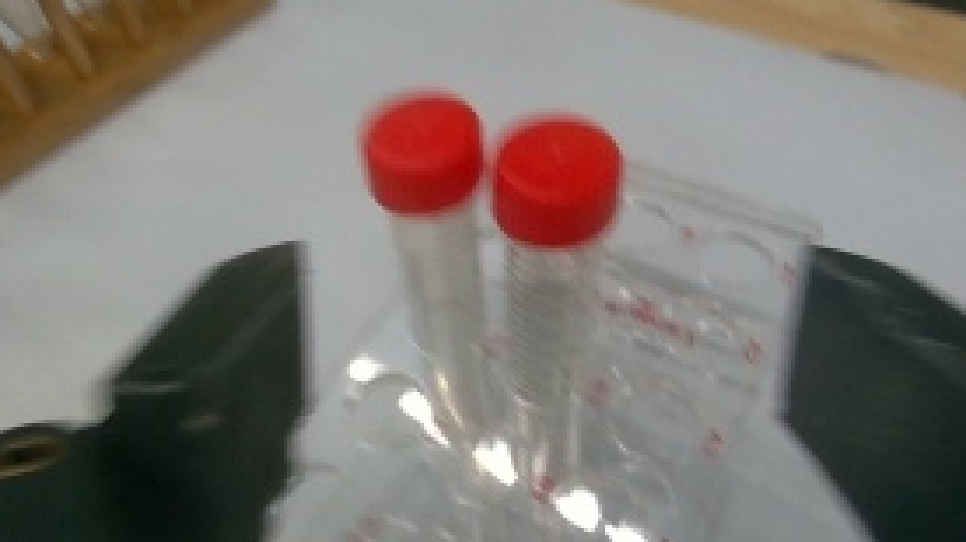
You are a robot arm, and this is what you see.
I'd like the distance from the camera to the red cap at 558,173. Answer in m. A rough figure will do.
0.12

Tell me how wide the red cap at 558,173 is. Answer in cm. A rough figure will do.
2

